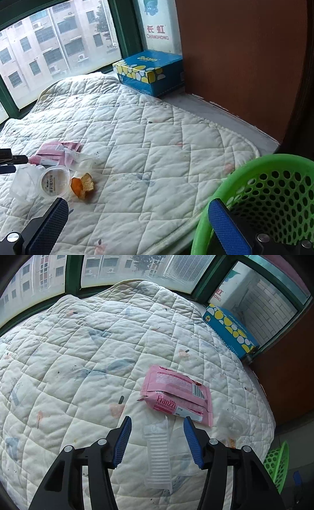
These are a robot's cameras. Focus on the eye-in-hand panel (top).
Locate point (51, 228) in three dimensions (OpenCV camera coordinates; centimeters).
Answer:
(-5.7, 5.4, 7.3)

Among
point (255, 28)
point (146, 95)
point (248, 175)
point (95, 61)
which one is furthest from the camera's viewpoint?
point (95, 61)

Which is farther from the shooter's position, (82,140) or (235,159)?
(82,140)

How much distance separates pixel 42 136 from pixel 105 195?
324 millimetres

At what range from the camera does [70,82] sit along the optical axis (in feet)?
2.12

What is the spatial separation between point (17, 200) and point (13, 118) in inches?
17.47

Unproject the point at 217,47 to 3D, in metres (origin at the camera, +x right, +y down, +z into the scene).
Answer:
(0.130, -0.172, 0.339)

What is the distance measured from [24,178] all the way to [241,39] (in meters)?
0.50

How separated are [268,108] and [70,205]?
0.41m

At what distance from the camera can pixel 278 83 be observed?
0.857 feet

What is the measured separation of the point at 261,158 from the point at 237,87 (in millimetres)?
188

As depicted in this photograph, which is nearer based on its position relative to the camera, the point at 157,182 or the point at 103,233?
the point at 103,233

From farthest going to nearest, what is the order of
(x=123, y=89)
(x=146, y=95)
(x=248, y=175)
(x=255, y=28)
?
(x=123, y=89)
(x=146, y=95)
(x=255, y=28)
(x=248, y=175)

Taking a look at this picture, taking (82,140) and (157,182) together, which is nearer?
(157,182)

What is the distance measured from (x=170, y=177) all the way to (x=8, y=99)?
728 millimetres

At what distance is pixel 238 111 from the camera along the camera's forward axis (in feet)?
1.24

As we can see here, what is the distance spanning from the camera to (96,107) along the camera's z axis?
1.673 ft

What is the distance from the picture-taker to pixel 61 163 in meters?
0.33

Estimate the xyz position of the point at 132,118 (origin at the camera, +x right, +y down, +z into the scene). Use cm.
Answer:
(-5.8, -2.1, 42.9)

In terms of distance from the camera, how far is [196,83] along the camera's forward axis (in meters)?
0.45

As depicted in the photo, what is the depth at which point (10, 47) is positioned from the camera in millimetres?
486

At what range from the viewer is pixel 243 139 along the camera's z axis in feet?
1.06

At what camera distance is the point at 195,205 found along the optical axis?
0.770 feet
